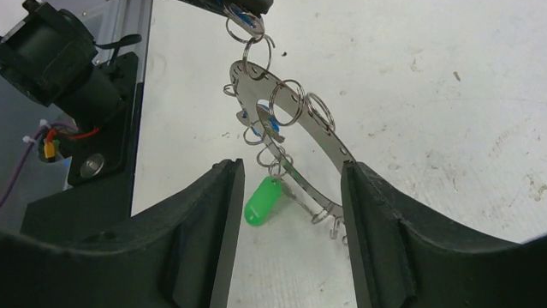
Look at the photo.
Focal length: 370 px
Q: How far from the camera would you say the green key at pixel (264,197) is?
A: 31.1cm
Q: What lateral correction lines the TCP up with the green key at pixel (264,197)?
A: 2.5cm left
